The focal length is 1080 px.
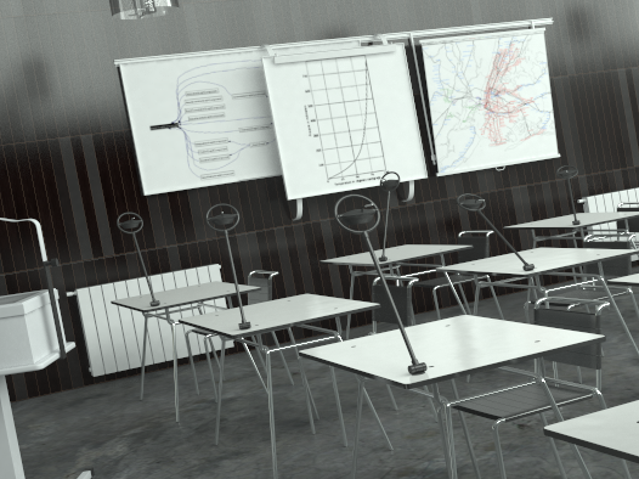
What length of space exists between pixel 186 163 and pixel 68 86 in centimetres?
99

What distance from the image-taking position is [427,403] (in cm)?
563

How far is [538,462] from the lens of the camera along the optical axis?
433 centimetres

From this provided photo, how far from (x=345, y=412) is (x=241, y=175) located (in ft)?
9.35

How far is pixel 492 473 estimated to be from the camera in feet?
14.1

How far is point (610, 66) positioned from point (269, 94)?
10.9 feet

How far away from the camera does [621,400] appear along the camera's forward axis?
507 centimetres

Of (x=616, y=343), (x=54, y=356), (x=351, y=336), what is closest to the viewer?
(x=54, y=356)

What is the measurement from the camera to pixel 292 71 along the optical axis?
8047 millimetres

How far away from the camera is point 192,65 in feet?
26.1

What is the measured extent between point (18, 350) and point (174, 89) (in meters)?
3.77

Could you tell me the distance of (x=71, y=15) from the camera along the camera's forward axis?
766 centimetres

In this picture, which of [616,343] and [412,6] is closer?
[616,343]

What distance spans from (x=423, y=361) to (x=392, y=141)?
202 inches

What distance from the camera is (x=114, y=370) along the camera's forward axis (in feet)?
25.3

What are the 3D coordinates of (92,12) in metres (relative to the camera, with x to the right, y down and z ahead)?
(-1.62, -1.63, 7.72)

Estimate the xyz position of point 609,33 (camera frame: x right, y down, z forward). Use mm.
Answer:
(2573, -1828, 9431)

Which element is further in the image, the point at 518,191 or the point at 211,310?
the point at 518,191

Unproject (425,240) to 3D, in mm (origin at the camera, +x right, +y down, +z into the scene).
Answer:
(862, 3, 8715)

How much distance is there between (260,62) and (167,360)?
91.6 inches

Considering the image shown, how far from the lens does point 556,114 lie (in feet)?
30.2

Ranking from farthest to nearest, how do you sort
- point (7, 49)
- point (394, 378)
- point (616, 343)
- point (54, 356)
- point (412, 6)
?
point (412, 6), point (7, 49), point (616, 343), point (54, 356), point (394, 378)

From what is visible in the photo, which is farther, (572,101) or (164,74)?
(572,101)
